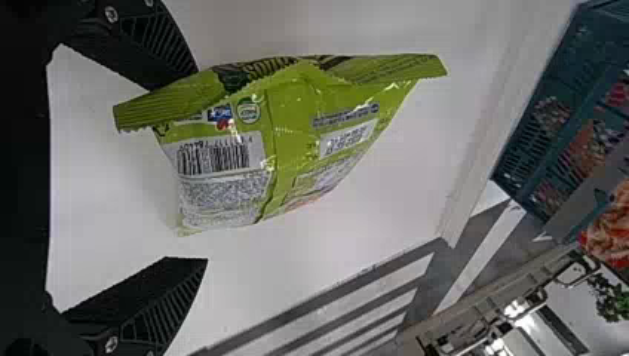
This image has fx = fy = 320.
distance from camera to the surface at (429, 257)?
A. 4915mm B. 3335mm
B. 3335mm
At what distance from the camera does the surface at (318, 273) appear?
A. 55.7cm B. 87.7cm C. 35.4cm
A. 55.7cm
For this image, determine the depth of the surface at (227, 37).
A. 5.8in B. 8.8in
B. 8.8in
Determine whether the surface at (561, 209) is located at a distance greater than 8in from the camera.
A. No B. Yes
B. Yes
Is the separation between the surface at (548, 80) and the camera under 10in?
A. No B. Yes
A. No
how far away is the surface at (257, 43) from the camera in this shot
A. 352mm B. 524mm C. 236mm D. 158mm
C. 236mm
